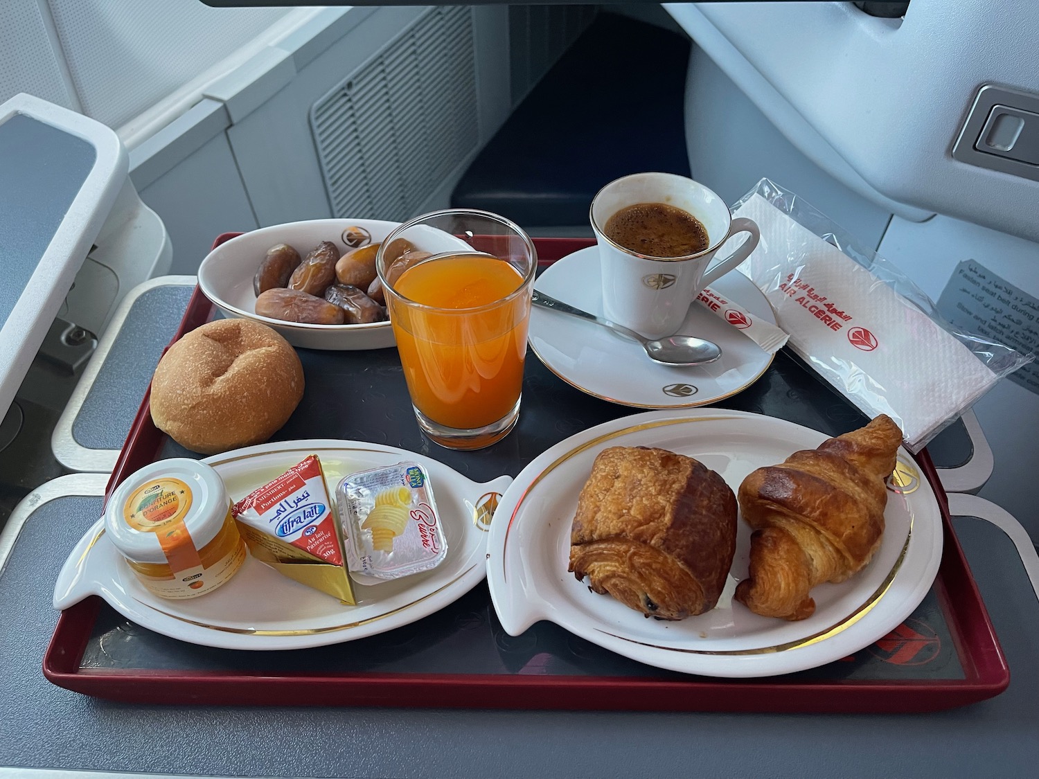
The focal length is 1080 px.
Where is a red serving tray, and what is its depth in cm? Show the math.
Position in the image: (530, 691)
Endpoints: (57, 625), (1003, 662)
Size in pixels = √((1003 − 57)² + (662 − 625)²) = 947 px
Real size ≈ 37.6 cm
Depth = focal length × real size / size in pixels = 1080 × 37.6 / 947 = 42.9 cm
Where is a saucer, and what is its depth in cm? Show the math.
Position in the image: (627, 356)
Endpoints: (530, 325), (771, 363)
Size in pixels = √((771 − 530)² + (363 − 325)²) = 244 px
Real size ≈ 12.0 cm
Depth = focal length × real size / size in pixels = 1080 × 12.0 / 244 = 53.1 cm
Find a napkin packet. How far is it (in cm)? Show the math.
Position in the image: (866, 320)
Endpoints: (735, 206), (965, 409)
Size in pixels = √((965 − 735)² + (409 − 206)²) = 307 px
Real size ≈ 15.2 cm
Depth = focal length × real size / size in pixels = 1080 × 15.2 / 307 = 53.5 cm
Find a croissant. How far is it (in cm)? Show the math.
Position in the image: (814, 518)
Endpoints: (750, 610), (887, 417)
Size in pixels = √((887 − 750)² + (610 − 417)²) = 237 px
Real size ≈ 9.6 cm
Depth = focal length × real size / size in pixels = 1080 × 9.6 / 237 = 43.7 cm
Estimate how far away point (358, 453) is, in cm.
49.3
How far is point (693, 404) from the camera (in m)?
0.51
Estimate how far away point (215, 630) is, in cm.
43.5
